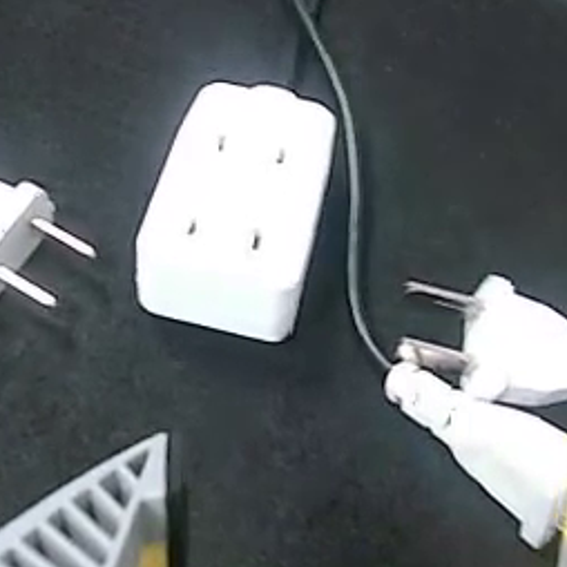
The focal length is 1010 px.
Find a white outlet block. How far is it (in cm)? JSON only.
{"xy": [233, 215], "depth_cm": 18.6}
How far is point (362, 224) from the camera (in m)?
0.211
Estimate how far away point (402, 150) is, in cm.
21.9
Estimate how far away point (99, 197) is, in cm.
21.1
